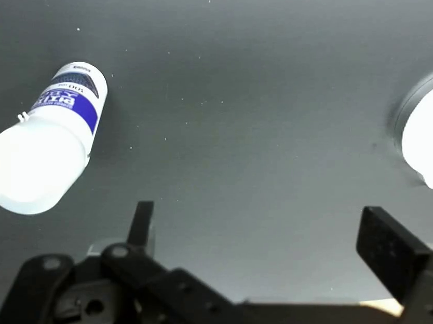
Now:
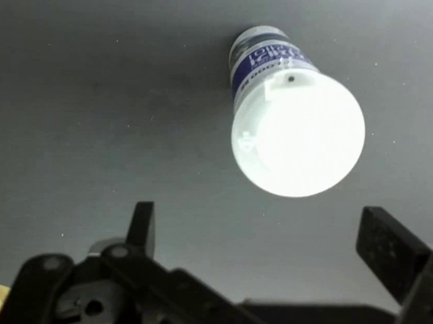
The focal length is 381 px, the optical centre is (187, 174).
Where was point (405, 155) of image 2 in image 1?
[239, 107]
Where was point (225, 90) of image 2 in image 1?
hidden
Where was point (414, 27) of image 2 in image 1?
[179, 15]
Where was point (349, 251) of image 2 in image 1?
[247, 197]
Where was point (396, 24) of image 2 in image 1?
[165, 18]
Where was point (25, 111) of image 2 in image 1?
out of view
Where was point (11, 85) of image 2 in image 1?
out of view
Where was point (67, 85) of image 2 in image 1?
out of view
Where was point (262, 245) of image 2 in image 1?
[177, 222]
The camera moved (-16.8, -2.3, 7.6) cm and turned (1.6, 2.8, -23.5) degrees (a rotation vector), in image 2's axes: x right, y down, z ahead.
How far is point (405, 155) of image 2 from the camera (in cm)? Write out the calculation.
In image 1: (239, 107)
Lens distortion: small
With the camera's turn undone = (239, 107) rotated by (-1.6, -2.8, 23.5) degrees = (240, 140)
Parallax in x = 240 - 405 = -165 px
Pixels from centre = 240 - 187 = 53 px
Depth = (focal length * move right - pixels from centre * move ahead) / parallax = (381 * (-16.8) - 53 * 7.6) / (-165) = (-6400.8 - 402.8) / (-165) = -6803.6 / (-165) = 41.2 cm
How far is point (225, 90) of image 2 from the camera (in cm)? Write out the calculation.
In image 1: hidden, so can't triangulate
Depth ≈ 39.3 cm
